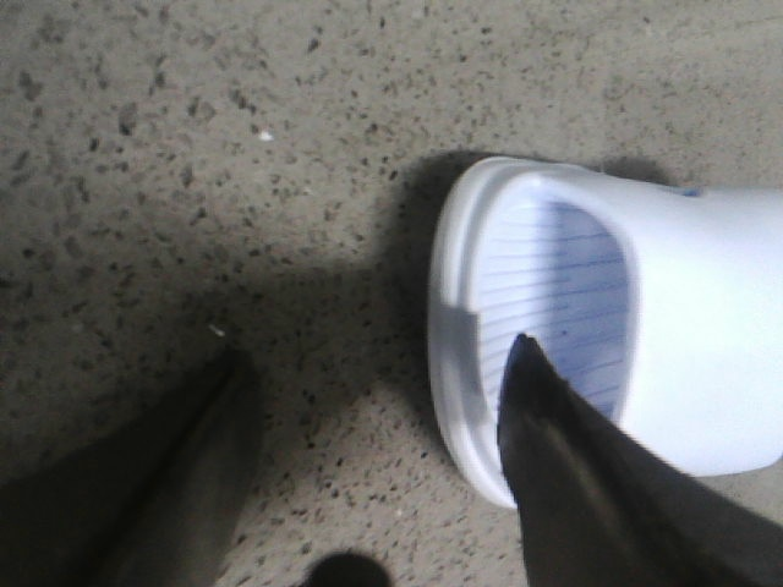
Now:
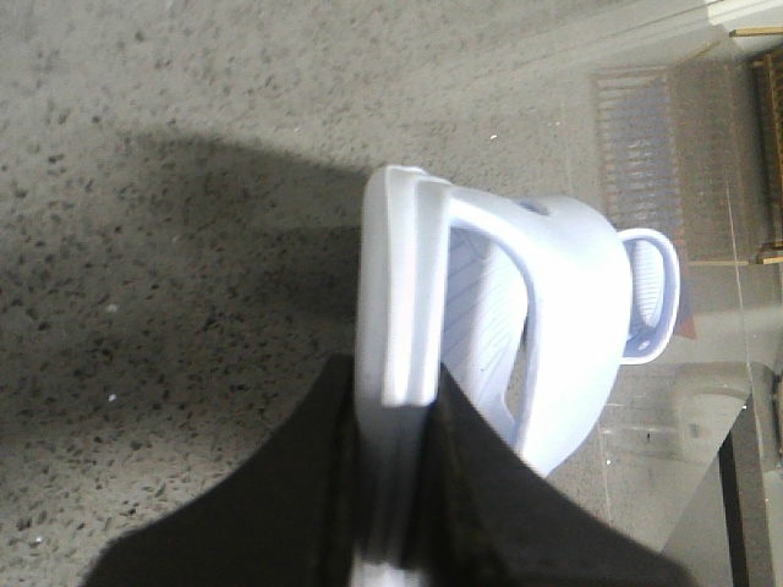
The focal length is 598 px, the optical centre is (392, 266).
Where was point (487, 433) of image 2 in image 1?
on the gripper
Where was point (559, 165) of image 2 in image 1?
out of view
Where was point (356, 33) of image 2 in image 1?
out of view
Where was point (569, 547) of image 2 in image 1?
on the gripper
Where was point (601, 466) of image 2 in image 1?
out of view
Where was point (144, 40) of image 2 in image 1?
out of view
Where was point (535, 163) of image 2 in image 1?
out of view
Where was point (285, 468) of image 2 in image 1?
on the gripper
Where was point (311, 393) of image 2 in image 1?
on the gripper
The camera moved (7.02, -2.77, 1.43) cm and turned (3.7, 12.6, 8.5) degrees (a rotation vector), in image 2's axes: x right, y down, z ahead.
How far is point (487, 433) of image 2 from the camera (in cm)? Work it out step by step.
Match in image 1: it moves with the camera, so can't triangulate
Depth ≈ 9.1 cm
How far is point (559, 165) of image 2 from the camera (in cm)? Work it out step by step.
Match in image 1: out of view, so can't triangulate
Depth ≈ 43.6 cm
